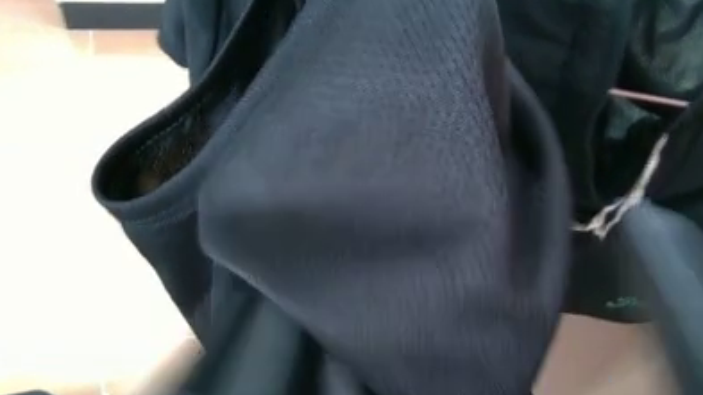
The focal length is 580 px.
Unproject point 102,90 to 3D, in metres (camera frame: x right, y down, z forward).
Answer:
(-0.631, -0.271, 1.613)

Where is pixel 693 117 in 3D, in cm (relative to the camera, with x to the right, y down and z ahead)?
(27.5, -6.6, 43.7)

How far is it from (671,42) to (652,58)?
0.018 m

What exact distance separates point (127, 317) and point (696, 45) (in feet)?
3.788

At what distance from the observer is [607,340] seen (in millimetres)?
822

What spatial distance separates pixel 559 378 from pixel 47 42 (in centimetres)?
154.4

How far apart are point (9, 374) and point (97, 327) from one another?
16.4cm

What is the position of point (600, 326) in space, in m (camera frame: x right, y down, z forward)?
(0.379, 0.196, 0.827)

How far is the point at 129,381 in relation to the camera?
3.812 feet

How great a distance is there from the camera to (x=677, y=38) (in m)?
0.437

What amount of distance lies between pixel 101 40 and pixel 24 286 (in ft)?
2.478

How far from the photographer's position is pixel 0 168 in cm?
143.3

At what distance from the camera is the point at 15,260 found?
51.00 inches

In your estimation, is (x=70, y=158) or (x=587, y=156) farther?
(x=70, y=158)

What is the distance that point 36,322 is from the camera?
1.212 m

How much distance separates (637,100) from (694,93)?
0.045 meters

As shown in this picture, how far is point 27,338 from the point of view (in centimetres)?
119.1

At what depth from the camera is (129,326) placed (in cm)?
123.6

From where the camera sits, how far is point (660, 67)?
451 mm
